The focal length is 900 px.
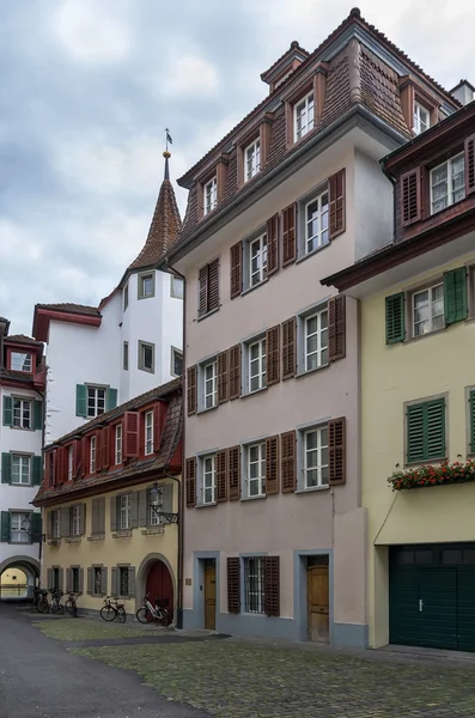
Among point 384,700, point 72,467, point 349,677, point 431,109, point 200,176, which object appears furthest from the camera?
point 72,467

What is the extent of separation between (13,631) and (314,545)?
10372 millimetres

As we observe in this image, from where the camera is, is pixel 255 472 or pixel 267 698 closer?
pixel 267 698

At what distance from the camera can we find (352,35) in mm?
21031

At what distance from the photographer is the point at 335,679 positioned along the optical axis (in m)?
13.8

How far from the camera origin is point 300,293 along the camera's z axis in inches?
843

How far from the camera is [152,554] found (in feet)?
90.6

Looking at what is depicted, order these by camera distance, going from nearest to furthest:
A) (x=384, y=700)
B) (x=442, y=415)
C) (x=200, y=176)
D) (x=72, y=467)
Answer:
(x=384, y=700) → (x=442, y=415) → (x=200, y=176) → (x=72, y=467)

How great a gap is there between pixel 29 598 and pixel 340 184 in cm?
3118

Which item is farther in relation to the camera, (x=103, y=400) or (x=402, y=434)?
(x=103, y=400)

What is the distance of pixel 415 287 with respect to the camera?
1781 cm

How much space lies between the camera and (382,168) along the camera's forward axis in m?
19.0

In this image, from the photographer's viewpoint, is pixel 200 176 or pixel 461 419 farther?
pixel 200 176

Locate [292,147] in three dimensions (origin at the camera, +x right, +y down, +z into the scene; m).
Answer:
(1.34, -5.14, 22.03)

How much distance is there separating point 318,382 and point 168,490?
8.40 meters

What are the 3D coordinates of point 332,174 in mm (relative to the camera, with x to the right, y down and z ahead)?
(2156, -4216, 20625)

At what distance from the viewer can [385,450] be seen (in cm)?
1806

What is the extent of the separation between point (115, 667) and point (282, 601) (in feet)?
20.1

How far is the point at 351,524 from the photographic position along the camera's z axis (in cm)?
1875

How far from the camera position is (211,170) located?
2642cm

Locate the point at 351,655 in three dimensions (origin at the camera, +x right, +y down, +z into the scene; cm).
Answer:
(215, 559, 1708)

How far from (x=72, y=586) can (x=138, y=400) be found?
8.66 m

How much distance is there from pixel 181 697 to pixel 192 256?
16262 millimetres
